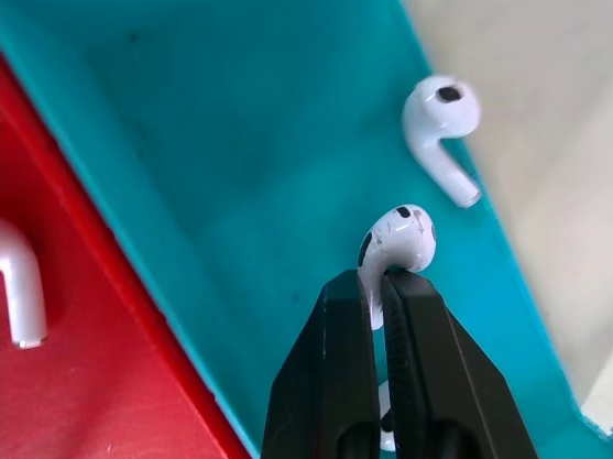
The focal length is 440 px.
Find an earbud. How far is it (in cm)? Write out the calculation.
Location: (441, 108)
Edge pixels: (441, 76), (441, 186)
Size in the image = 186 - 76 = 110 px
Real size ≈ 3.1 cm
Depth = focal length × real size / size in the image = 440 × 3.1 / 110 = 12.4 cm
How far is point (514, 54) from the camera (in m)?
0.145
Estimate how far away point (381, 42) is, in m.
0.127
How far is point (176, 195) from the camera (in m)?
0.119
